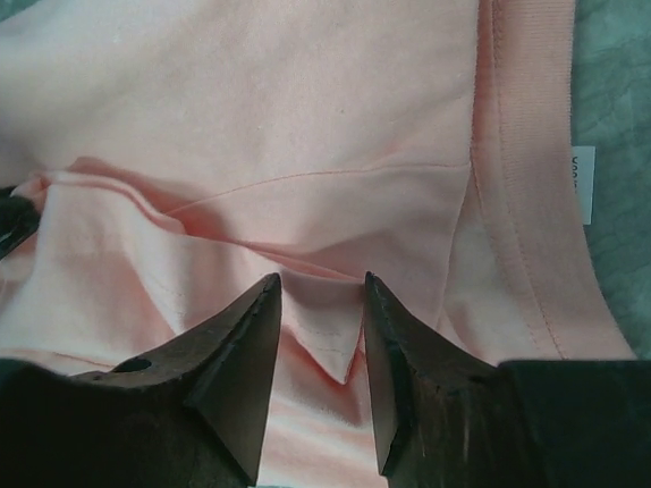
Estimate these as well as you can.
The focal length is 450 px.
Compute the depth of the spot at (193,99) in camera coordinates.
Answer:
5.3 inches.
Tell which is farther away: the spot at (483,334) or the spot at (278,27).
Answer:
The spot at (483,334).
From the camera's point of view, is the spot at (272,276) or the spot at (296,80) farther away?
Answer:
The spot at (272,276).
Compute the depth of the spot at (47,204) in camera coordinates.
Answer:
6.7 inches.
Depth to the spot at (243,78), please.
Answer:
5.1 inches.
how far is the spot at (278,27) from the spot at (47,204) in real life
Answer:
4.5 inches.
For the log: distance between the spot at (243,78) and the spot at (272,276)?
Answer:
2.5 inches.
